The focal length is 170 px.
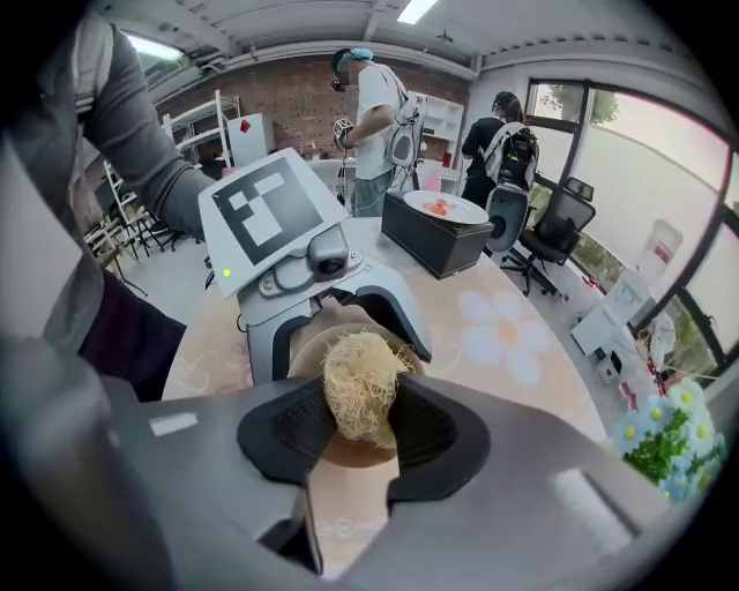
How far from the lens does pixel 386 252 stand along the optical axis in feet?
1.15

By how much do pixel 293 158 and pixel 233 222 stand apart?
0.07 meters

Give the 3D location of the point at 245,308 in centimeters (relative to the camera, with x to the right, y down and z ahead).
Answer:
(-8.9, 1.5, 10.9)

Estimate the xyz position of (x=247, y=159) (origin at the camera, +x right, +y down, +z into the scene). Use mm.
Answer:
(-1794, -1904, 1894)

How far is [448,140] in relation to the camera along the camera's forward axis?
2211 millimetres

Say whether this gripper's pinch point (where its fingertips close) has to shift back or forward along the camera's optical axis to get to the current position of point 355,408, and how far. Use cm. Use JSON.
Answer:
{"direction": "back", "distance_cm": 1.9}

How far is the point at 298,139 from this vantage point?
204.0 cm

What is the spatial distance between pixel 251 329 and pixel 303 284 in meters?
0.05

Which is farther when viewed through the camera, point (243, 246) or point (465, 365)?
point (465, 365)

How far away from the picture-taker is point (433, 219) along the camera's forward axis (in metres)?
0.26

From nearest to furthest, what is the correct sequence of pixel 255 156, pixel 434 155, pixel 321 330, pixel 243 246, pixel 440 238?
pixel 243 246, pixel 321 330, pixel 440 238, pixel 255 156, pixel 434 155

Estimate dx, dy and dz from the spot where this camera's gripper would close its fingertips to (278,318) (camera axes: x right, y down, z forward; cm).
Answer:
(-5.8, -3.2, 0.9)

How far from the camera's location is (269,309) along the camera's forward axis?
0.371 feet

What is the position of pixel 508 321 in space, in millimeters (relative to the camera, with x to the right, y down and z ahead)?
(227, 54, 235)

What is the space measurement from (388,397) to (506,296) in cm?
30.9

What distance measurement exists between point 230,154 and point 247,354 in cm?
321.2

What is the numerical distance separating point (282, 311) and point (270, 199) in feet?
0.25

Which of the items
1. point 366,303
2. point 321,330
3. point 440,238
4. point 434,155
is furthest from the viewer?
point 434,155

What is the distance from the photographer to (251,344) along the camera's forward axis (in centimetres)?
10.7

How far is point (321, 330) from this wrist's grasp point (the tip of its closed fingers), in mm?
121

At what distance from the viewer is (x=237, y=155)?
5.924 ft

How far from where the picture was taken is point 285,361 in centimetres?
13.0

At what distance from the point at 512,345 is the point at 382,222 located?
35.1cm

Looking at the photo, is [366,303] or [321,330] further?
[321,330]

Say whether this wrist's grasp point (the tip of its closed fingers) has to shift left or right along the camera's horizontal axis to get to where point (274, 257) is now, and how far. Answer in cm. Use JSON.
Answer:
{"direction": "left", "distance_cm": 5.0}

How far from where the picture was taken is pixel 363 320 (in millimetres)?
230

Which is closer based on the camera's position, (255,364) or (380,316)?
(255,364)
